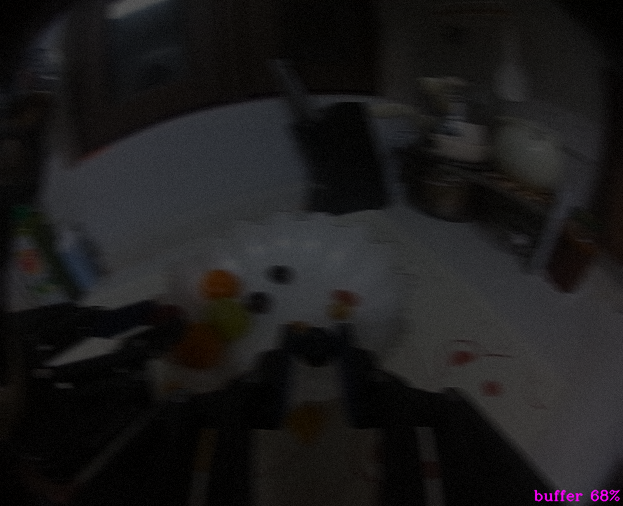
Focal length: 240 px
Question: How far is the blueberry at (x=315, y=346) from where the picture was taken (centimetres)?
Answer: Approx. 11.2 cm

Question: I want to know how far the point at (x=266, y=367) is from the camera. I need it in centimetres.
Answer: Approx. 8.7 cm

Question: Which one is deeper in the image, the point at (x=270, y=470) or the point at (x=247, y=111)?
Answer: The point at (x=247, y=111)

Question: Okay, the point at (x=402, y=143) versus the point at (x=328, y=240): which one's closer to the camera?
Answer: The point at (x=328, y=240)

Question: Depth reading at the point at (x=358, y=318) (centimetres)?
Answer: Approx. 26.7 cm

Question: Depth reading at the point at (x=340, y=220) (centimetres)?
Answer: Approx. 45.5 cm

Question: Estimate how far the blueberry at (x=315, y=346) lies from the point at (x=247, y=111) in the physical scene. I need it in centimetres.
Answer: Approx. 45.5 cm

